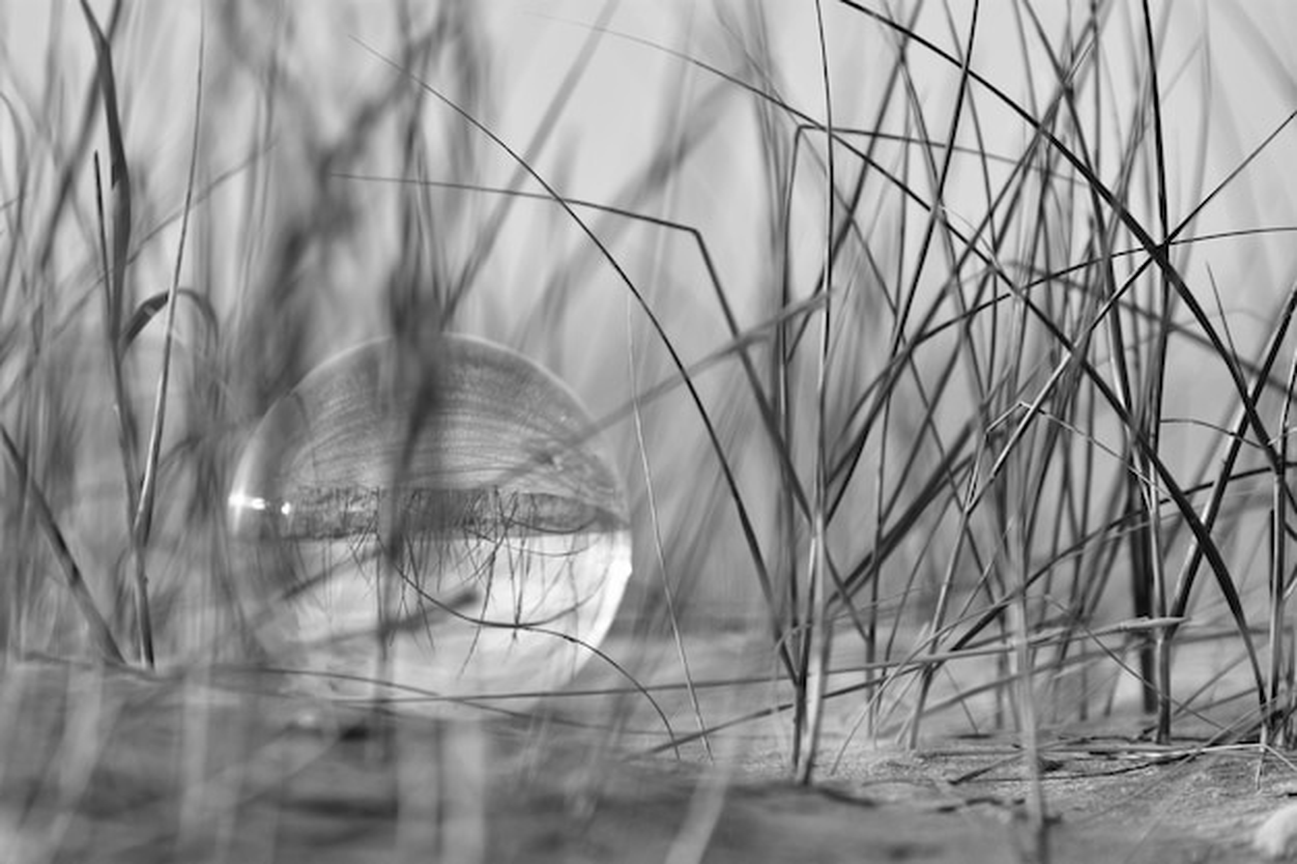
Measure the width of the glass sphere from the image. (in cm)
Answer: 8.0cm.
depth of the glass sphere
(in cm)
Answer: 43.2cm.
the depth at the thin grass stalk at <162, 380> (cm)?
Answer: 44.1cm.
